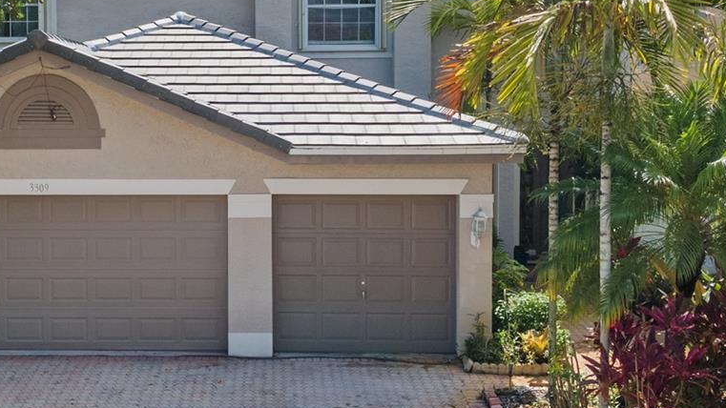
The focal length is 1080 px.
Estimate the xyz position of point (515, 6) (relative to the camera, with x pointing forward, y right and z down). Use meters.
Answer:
(10.84, 1.48, -1.95)

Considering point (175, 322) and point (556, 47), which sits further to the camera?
point (175, 322)

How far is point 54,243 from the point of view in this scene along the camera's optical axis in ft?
46.2

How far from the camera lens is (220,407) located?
12.2 m

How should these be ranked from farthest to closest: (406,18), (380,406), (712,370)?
1. (406,18)
2. (380,406)
3. (712,370)

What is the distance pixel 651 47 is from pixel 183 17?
8.85 m

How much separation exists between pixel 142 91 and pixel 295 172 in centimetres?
225

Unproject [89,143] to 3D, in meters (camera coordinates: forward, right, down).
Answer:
(13.81, -3.56, -0.78)

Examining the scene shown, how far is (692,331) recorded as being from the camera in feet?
33.4

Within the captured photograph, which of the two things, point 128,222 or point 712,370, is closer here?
point 712,370

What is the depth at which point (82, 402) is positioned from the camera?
12.2m

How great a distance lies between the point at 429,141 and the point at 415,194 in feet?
2.70

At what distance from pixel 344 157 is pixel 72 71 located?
12.1 ft

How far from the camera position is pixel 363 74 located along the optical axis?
1900 cm

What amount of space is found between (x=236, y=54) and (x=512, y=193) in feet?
20.3

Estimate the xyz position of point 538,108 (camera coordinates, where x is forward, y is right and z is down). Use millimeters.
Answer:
(11052, 1719, -959)

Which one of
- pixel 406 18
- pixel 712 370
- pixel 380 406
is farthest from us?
pixel 406 18

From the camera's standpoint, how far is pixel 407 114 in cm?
1461

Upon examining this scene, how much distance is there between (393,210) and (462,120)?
4.83 feet

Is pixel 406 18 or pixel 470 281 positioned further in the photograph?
pixel 406 18

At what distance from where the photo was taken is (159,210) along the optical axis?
46.6 feet

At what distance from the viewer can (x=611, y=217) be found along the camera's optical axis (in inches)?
414

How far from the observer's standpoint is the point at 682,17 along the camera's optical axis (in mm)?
9896
